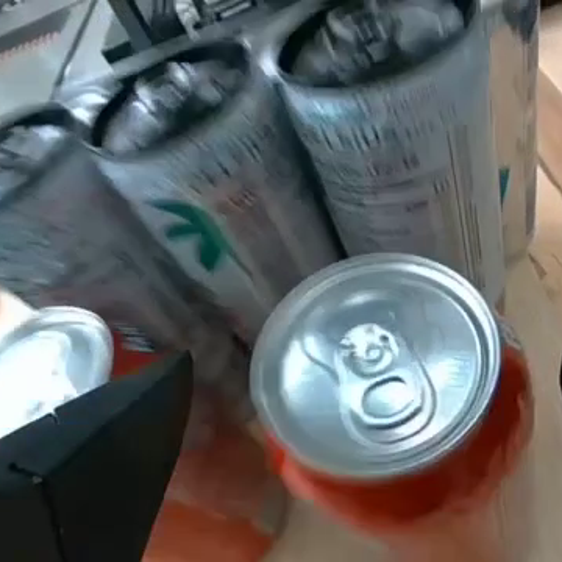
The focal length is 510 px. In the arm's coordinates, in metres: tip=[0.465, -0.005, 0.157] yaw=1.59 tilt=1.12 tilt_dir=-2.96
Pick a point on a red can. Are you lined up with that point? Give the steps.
Red can: pixel (378, 375)
Going straight down, the gripper lands at: (363, 373)
Gap right in the picture ≈ 0.003 m
Gap up in the picture ≈ -0.002 m
Picture right, in the arm's axes = (cos(yaw), sin(yaw)) = (cos(1.59), sin(1.59)) = (-0.019, 1.000)
Picture up, in the arm's axes = (-sin(yaw), cos(yaw)) = (-1.000, -0.019)
Move = gap right × picture right + gap up × picture up = 0.003 × (-0.019, 1.000) + (-0.002) × (-1.000, -0.019) = (0.002, 0.003) m
Goal = tip + move = (0.465, -0.005) + (0.002, 0.003) = (0.467, -0.002) m
Distance to move = √(0.002² + 0.003²) = 0.004 m
Lined up (within 0.02 m)? 0.004 < 0.02, so yes
